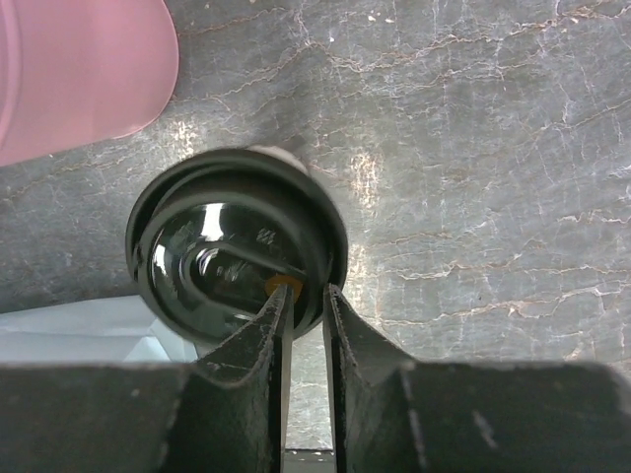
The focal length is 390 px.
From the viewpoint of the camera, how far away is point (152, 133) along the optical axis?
24.4 cm

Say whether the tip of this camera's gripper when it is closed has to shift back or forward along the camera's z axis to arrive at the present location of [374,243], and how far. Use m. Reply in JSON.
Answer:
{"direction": "forward", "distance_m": 0.124}

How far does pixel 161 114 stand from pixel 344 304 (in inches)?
7.40

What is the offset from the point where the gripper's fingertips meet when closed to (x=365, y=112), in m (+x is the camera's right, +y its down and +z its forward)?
(0.034, -0.099, 0.093)

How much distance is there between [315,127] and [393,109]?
51 mm

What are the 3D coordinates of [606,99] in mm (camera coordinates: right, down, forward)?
(185, -87, 240)

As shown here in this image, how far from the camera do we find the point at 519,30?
0.740 feet

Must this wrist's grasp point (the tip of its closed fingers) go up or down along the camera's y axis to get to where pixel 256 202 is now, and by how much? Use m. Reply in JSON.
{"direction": "up", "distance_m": 0.033}

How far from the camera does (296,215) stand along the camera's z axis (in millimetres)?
140

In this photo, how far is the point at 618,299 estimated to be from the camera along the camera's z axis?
0.960 feet

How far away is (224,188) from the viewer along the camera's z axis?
135 millimetres

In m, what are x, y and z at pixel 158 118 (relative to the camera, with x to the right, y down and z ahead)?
(-0.098, -0.075, 0.241)

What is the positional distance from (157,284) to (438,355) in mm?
240

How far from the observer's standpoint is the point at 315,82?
0.235 meters

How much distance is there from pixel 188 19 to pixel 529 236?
26.4cm

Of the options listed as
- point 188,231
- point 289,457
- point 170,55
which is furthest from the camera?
point 289,457

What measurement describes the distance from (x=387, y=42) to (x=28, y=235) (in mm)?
272

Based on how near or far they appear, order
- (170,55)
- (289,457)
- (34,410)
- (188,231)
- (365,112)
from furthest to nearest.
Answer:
(289,457) → (365,112) → (170,55) → (188,231) → (34,410)

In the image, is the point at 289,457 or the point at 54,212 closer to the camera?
the point at 54,212

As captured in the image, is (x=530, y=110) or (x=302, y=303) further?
(x=530, y=110)

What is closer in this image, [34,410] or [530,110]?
[34,410]

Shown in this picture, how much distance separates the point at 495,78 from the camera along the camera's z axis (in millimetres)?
235

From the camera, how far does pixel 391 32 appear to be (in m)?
0.225

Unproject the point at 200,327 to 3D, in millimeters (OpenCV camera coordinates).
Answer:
(-46, 36, 155)

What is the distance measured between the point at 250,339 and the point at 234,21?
0.202 metres

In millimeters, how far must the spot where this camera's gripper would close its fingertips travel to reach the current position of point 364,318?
158

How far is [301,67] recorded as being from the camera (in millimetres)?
232
